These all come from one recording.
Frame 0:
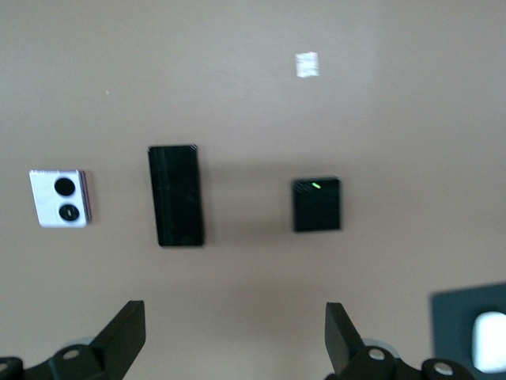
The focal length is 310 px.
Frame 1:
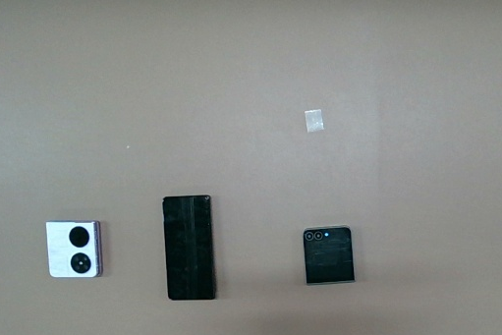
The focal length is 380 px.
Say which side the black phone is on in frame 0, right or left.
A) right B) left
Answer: B) left
